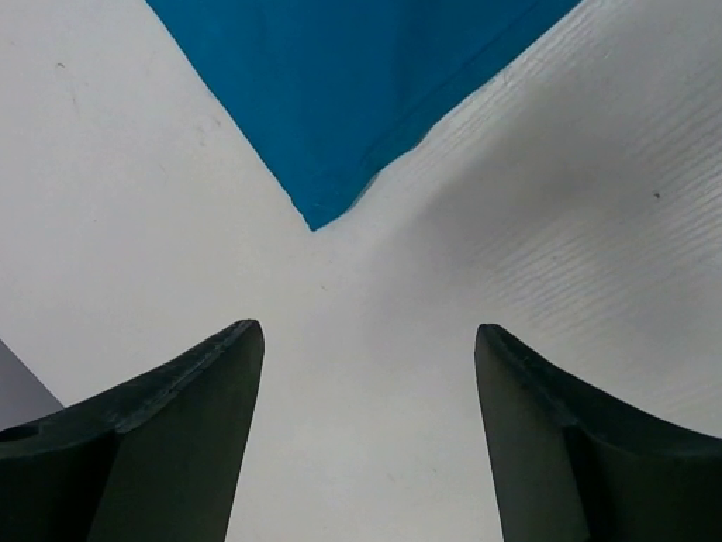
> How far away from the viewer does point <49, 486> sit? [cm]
5.9 centimeters
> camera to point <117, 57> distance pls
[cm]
23.5 centimeters
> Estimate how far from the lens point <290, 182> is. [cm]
22.4 centimeters
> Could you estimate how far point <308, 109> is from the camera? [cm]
20.6 centimeters
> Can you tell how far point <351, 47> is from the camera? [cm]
18.9 centimeters
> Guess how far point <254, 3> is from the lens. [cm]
19.9 centimeters
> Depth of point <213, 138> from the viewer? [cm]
23.2 centimeters
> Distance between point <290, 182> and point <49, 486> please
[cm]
17.5 centimeters
